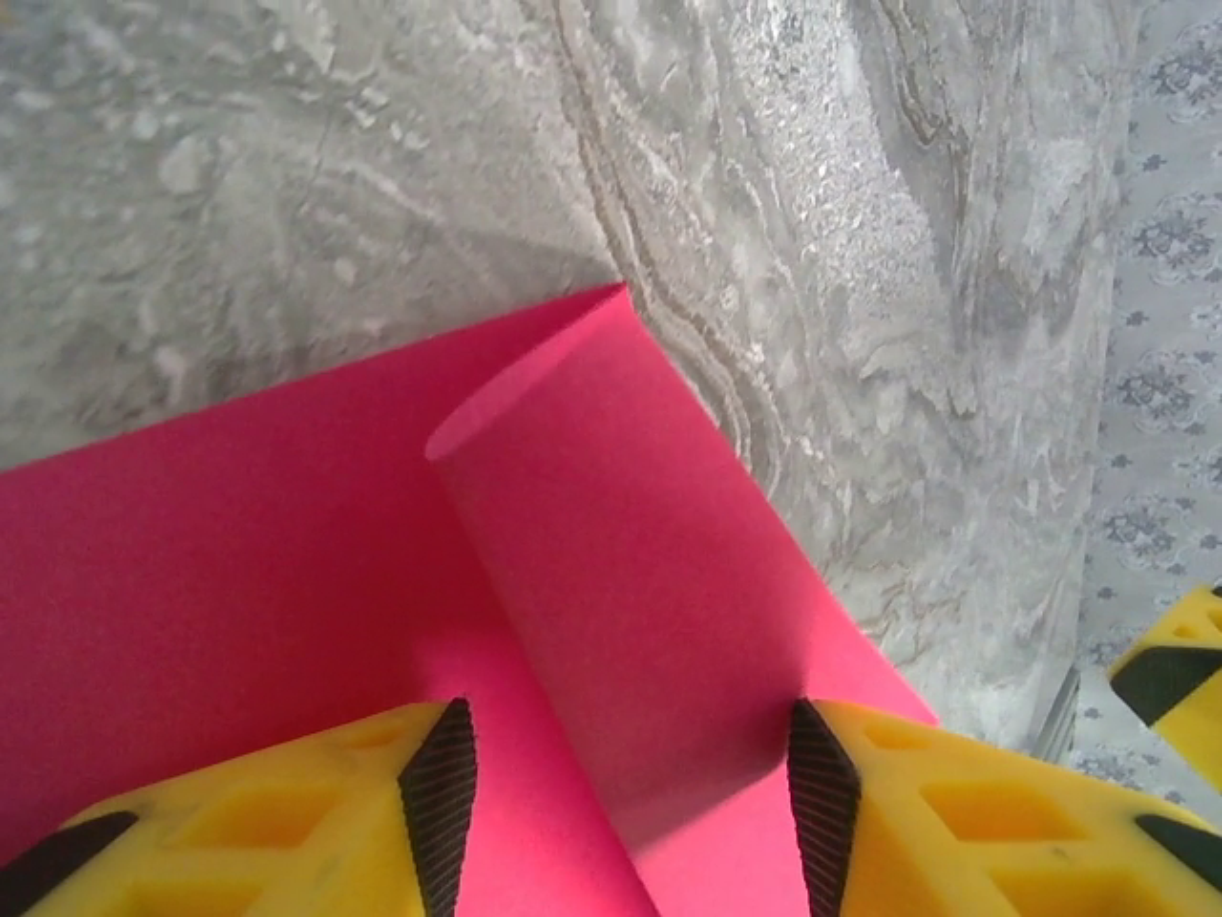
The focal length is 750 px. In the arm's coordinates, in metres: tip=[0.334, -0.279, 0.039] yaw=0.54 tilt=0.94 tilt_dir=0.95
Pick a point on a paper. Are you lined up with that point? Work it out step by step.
Paper: at (503, 514)
Going straight down, the gripper lands at: (555, 711)
Offset right in the picture ≈ -0.003 m
Offset up in the picture ≈ 0.026 m
Picture right, in the arm's axes = (cos(yaw), sin(yaw)) = (cos(0.54), sin(0.54)) = (0.858, 0.514)
Picture up, in the arm's axes = (-sin(yaw), cos(yaw)) = (-0.514, 0.858)
Move = offset right × picture right + offset up × picture up = -0.003 × (0.858, 0.514) + 0.026 × (-0.514, 0.858) = (-0.016, 0.021) m
New position = tip + move = (0.334, -0.279) + (-0.016, 0.021) = (0.318, -0.258) m
Distance to move = √((-0.016)² + 0.021²) = 0.026 m
Lined up (within 0.02 m)? 0.026 ≥ 0.02, so no
